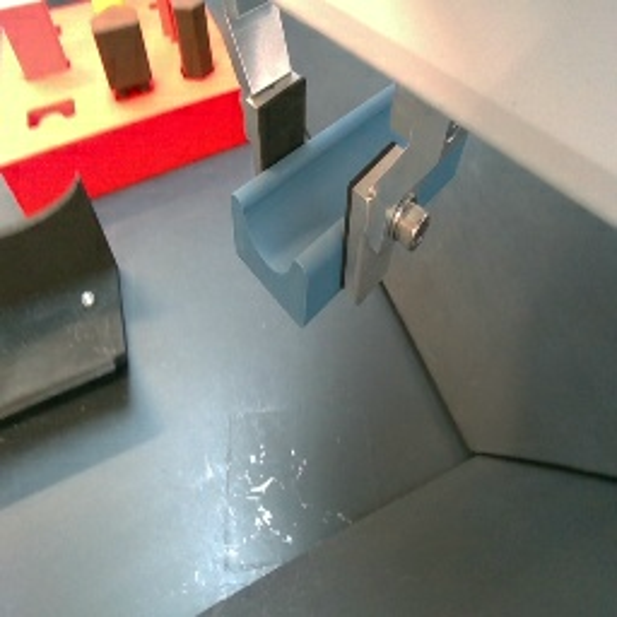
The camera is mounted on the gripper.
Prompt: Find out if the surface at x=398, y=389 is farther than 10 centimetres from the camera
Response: yes

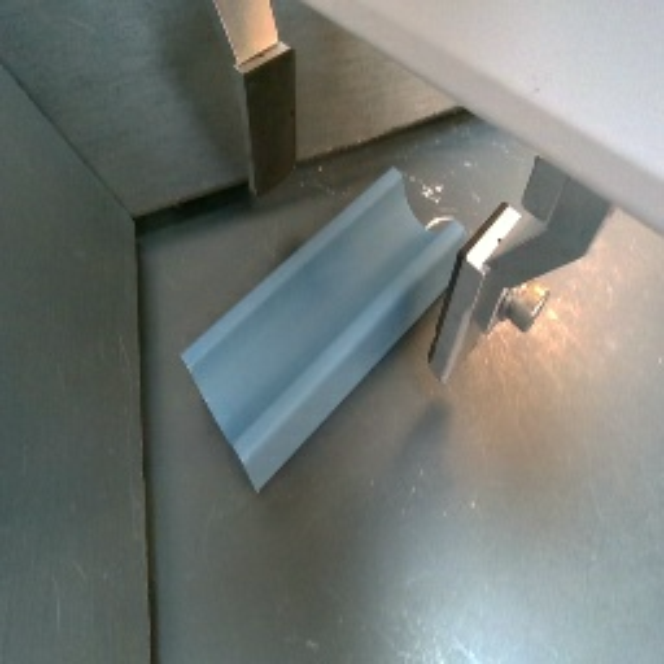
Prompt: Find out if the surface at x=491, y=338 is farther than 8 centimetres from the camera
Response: yes

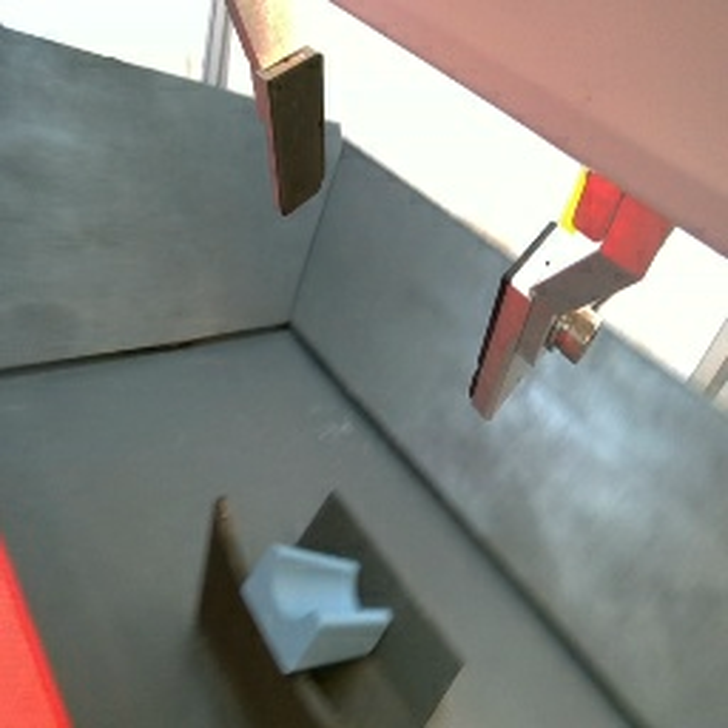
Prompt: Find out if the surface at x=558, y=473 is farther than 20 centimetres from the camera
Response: yes

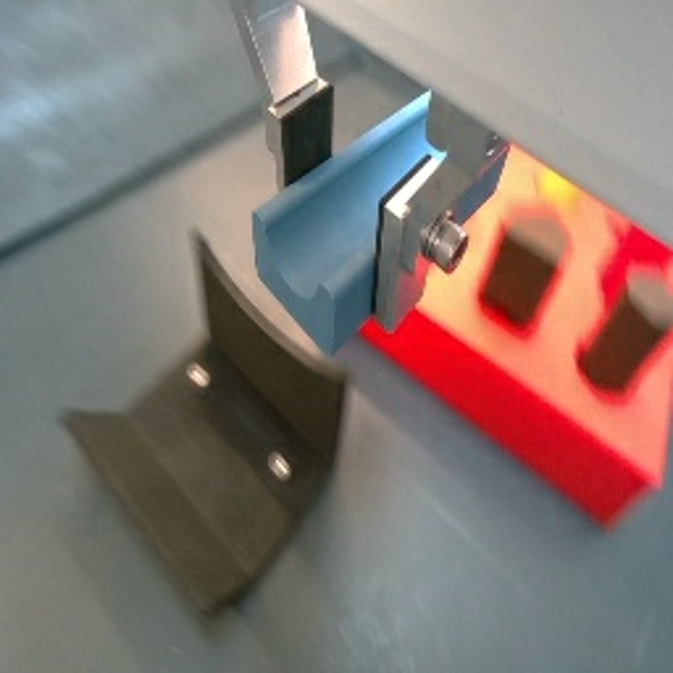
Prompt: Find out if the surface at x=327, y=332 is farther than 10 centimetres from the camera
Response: yes

